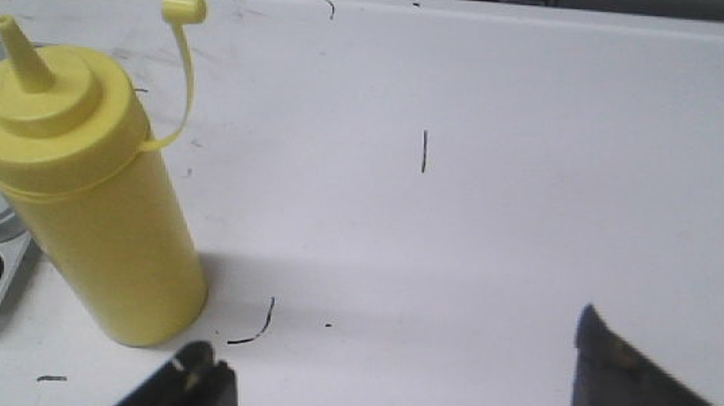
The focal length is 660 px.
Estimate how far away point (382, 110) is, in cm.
46.7
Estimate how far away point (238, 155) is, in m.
0.437
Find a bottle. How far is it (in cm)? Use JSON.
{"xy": [55, 124], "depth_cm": 23.1}
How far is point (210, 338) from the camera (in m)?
0.362
